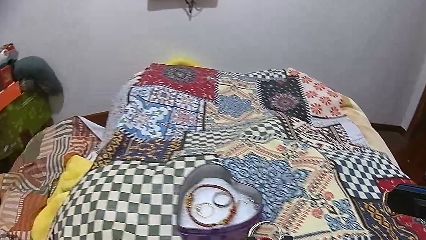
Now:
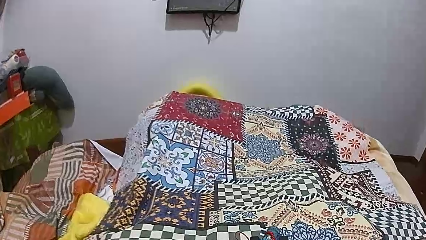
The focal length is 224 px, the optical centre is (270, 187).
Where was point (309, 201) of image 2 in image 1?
[266, 140]
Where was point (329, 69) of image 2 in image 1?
[309, 39]
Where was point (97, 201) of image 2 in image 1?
[82, 162]
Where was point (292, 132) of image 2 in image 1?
[264, 92]
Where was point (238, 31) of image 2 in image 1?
[217, 7]
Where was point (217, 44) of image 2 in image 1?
[197, 21]
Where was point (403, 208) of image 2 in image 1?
[367, 151]
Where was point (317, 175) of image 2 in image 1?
[279, 121]
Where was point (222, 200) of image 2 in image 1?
[187, 144]
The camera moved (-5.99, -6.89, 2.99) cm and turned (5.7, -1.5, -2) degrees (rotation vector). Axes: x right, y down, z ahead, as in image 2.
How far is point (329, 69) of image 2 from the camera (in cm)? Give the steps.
Match in image 1: (309, 39)
Lens distortion: too large to triangulate
Estimated depth ≈ 129.6 cm
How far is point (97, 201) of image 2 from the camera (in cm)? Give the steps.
Match in image 1: (82, 162)
Lens distortion: too large to triangulate
Estimated depth ≈ 37.6 cm
